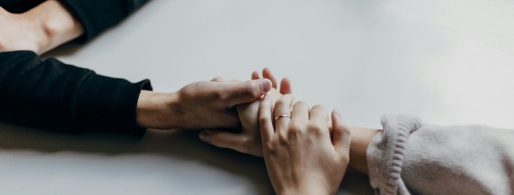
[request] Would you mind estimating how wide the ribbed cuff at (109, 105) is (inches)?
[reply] 2.9 inches
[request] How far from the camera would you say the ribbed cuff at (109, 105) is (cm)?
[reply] 58.9 centimetres
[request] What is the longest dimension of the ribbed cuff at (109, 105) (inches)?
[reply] 4.1 inches
